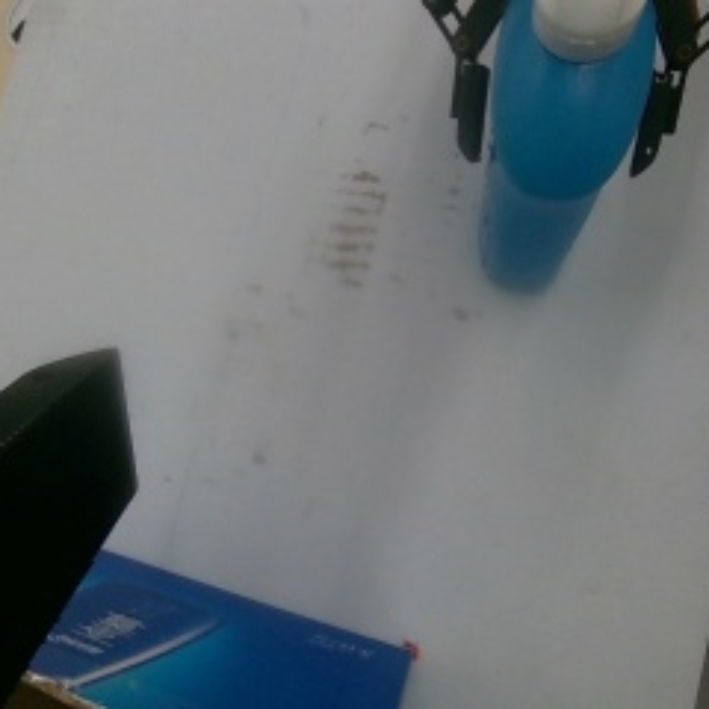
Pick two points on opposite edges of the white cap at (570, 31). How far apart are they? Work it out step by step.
Actual span ≈ 2.8 cm
Edges: (536, 31), (630, 31)
Span in the image = 630 - 536 = 94 px
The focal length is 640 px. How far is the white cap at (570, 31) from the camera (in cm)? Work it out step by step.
Distance = focal length * actual span / span in the image = 640 * 2.8 / 94 = 19.1 cm
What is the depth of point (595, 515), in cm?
34.3
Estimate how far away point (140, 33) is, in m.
0.43
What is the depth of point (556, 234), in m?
0.28
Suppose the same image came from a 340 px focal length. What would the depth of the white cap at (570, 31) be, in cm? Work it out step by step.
Distance = focal length * actual span / span in the image = 340 * 2.8 / 94 = 10.1 cm
